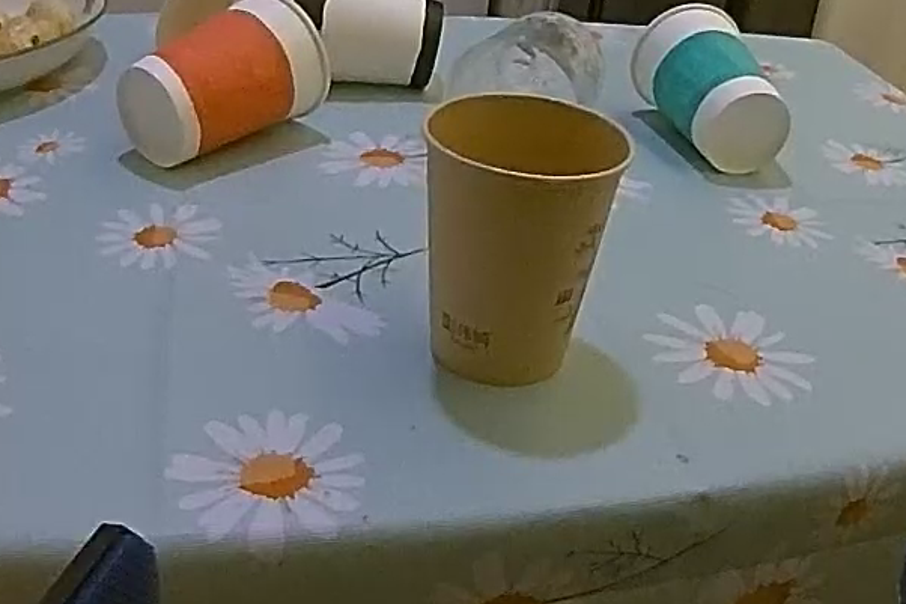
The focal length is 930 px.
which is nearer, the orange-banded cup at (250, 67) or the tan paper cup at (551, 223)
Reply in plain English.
The closer one is the tan paper cup.

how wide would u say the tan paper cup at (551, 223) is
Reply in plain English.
That'd be about 0.056 m.

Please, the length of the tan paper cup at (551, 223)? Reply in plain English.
It's 0.104 m long.

